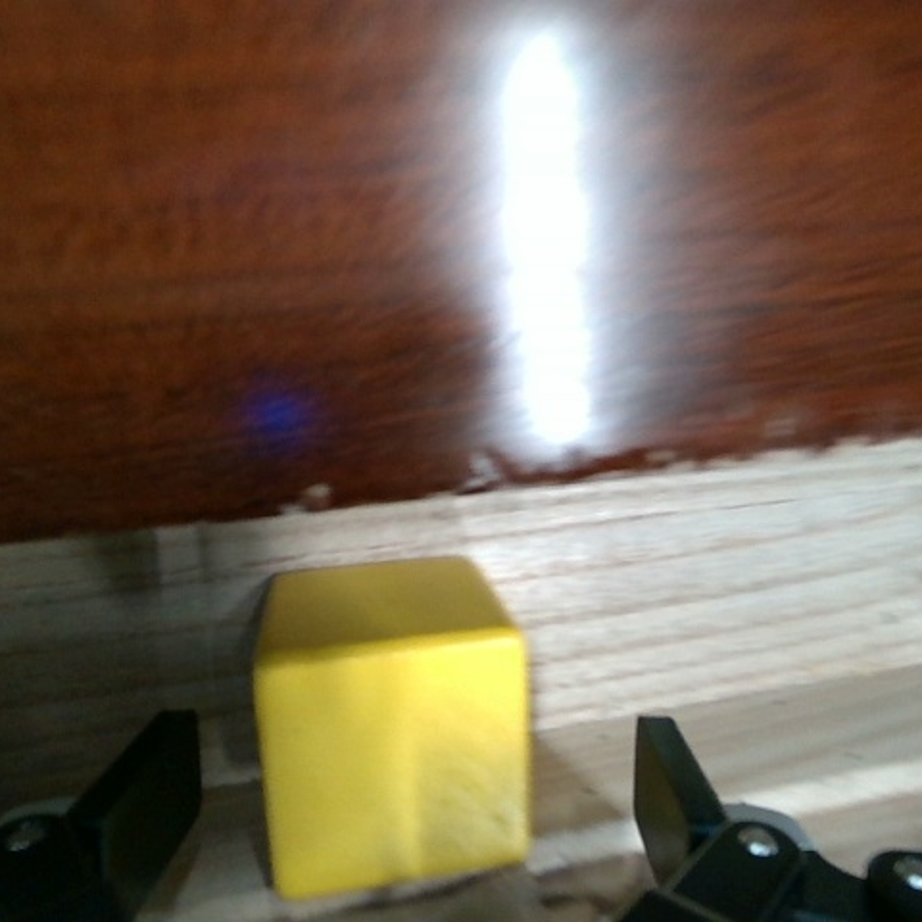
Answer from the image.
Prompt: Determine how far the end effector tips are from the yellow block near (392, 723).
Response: around 32 mm

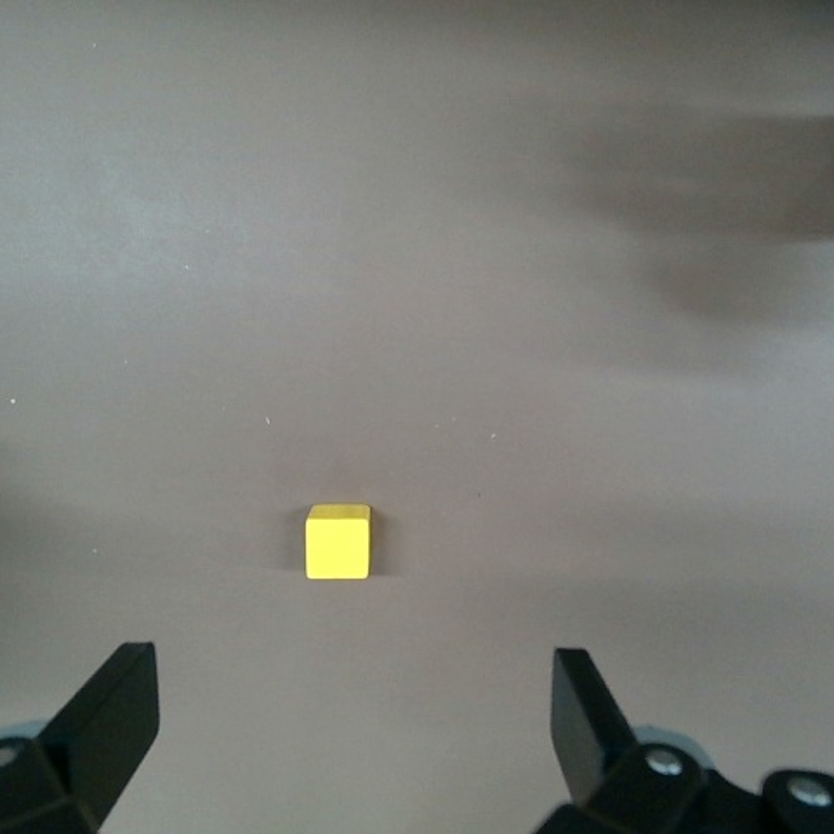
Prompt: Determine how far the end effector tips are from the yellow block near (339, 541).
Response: around 369 mm

